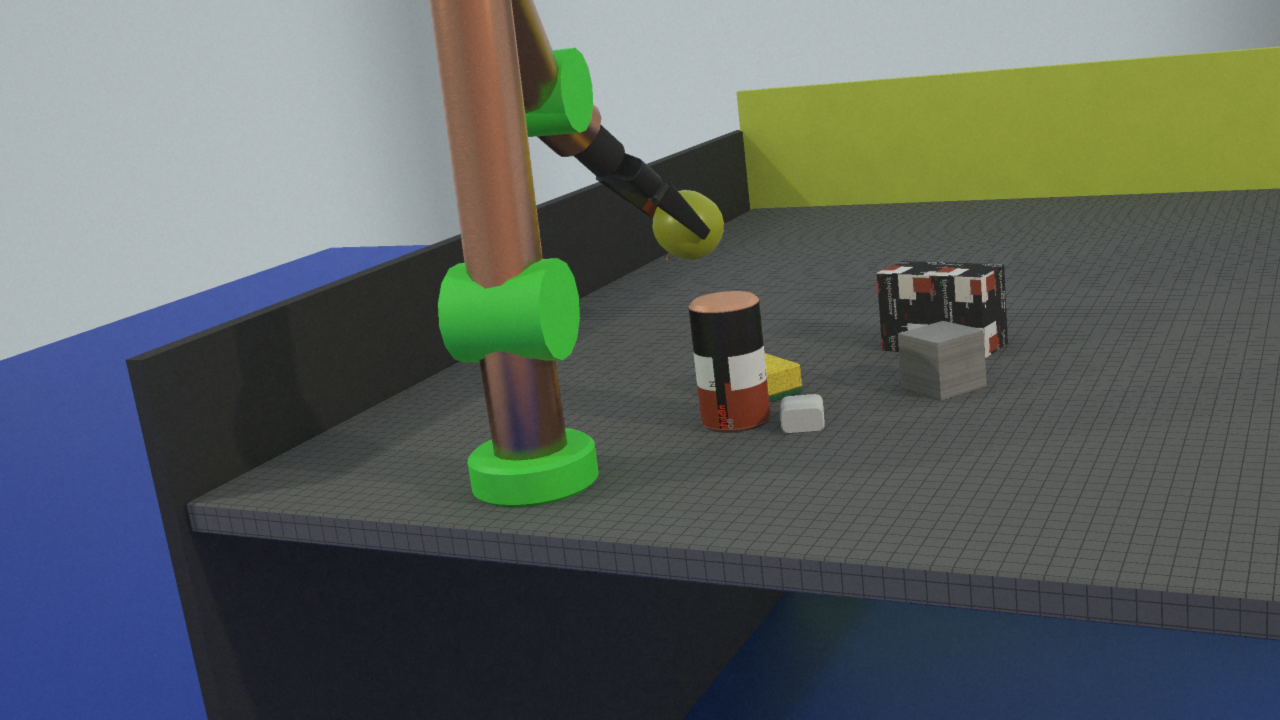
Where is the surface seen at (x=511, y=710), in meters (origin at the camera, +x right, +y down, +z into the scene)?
(-0.168, 0.459, 1.770)

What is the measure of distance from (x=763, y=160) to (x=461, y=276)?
54.09 inches

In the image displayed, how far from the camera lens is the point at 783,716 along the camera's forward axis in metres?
2.210

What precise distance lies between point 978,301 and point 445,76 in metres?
0.605

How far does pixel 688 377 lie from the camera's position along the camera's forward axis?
1.457 m

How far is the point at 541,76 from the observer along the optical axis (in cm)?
129.2

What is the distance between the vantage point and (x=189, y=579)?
1270 mm

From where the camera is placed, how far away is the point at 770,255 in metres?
2.033

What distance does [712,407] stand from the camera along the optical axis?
1260mm

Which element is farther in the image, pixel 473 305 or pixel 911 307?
pixel 911 307

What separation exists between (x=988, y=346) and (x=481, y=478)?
565 mm

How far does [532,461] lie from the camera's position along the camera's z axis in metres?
1.145

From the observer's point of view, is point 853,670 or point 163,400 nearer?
point 163,400

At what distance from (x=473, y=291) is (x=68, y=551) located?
2.624 m

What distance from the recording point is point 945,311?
1.406 m

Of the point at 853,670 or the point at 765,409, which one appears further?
the point at 853,670

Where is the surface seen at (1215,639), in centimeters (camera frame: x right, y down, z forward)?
(97.2, 47.2, 228.2)

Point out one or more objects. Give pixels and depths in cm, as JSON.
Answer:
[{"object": "charger", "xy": [802, 414], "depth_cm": 123.3}, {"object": "block", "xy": [942, 360], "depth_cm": 127.1}]
